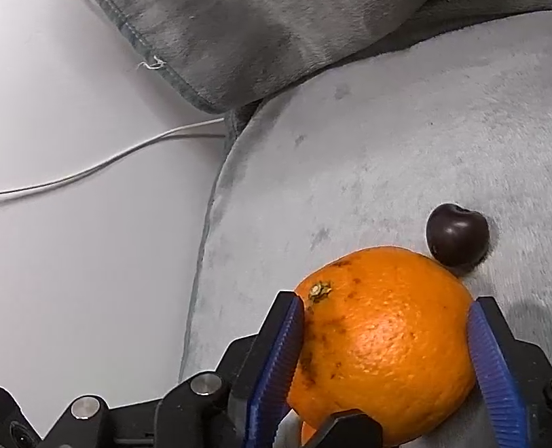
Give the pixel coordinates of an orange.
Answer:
385,348
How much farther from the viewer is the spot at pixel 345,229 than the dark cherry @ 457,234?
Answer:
Approximately 74 millimetres
